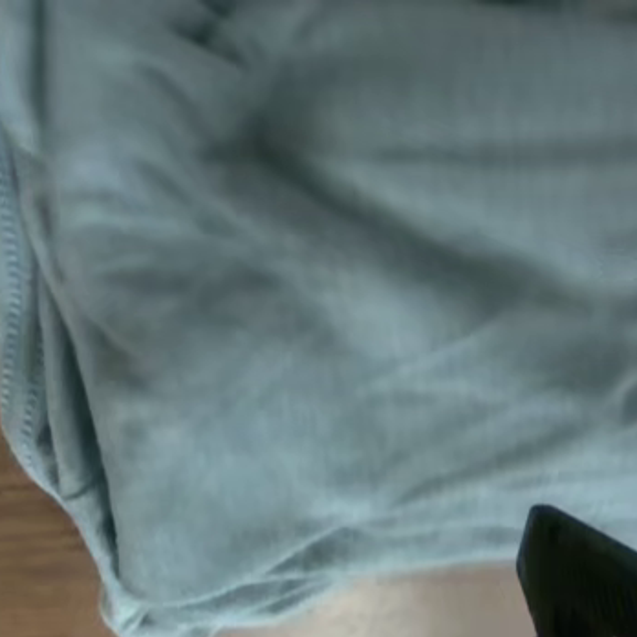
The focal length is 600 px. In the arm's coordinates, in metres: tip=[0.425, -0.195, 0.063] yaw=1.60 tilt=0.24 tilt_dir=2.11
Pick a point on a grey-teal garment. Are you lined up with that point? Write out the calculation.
Grey-teal garment: at (388, 244)
Where the gripper would land: (204, 447)
Offset right in the image: about 0.038 m
Offset up in the image: about 0.040 m
Image right, in the arm's axes = (cos(yaw), sin(yaw)) = (cos(1.60), sin(1.60)) = (-0.029, 1.000)
Image up, in the arm's axes = (-sin(yaw), cos(yaw)) = (-1.000, -0.029)
Move = offset right * image right + offset up * image up = 0.038 * (-0.029, 1.000) + 0.040 * (-1.000, -0.029) = (-0.041, 0.037) m
New position = tip + move = (0.425, -0.195) + (-0.041, 0.037) = (0.384, -0.158) m
Length of the move = sqrt((-0.041)^2 + 0.037^2) = 0.055 m
Lined up (within 0.02 m)? 0.055 >= 0.02, so no
